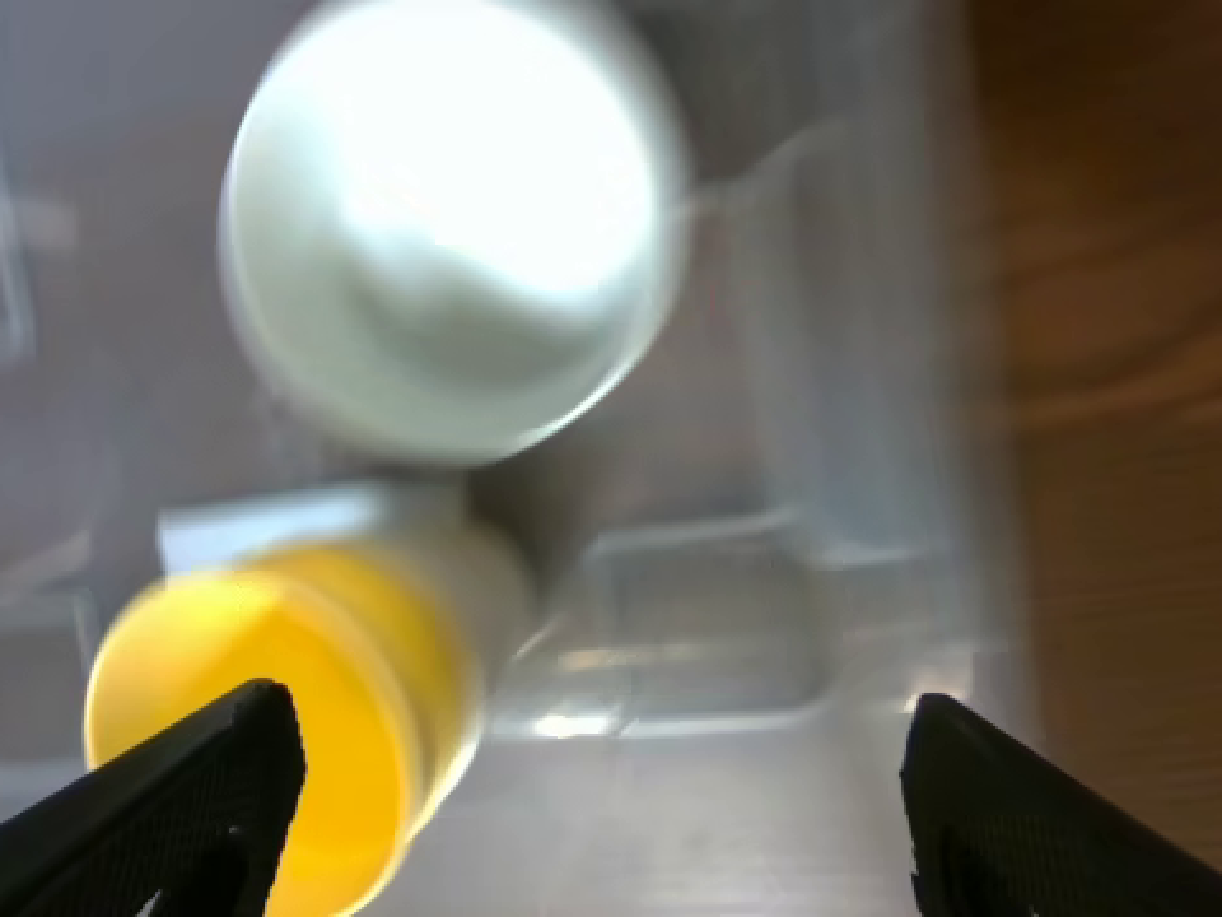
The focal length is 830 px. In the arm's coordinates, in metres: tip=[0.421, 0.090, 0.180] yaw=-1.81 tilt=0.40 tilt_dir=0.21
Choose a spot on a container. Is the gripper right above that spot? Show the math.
Container: pixel (754, 520)
Going straight down, the gripper lands at: (694, 520)
Offset right in the image: about 0.019 m
Offset up in the image: about 0.001 m
Image right, in the arm's axes = (cos(yaw), sin(yaw)) = (cos(-1.81), sin(-1.81)) = (-0.237, -0.972)
Image up, in the arm's axes = (-sin(yaw), cos(yaw)) = (0.972, -0.237)
Move = offset right * image right + offset up * image up = 0.019 * (-0.237, -0.972) + 0.001 * (0.972, -0.237) = (-0.004, -0.019) m
Target = tip + move = (0.421, 0.090) + (-0.004, -0.019) = (0.417, 0.071) m
Distance to move = sqrt((-0.004)^2 + (-0.019)^2) = 0.019 m
Lined up (within 0.02 m)? 0.019 < 0.02, so yes
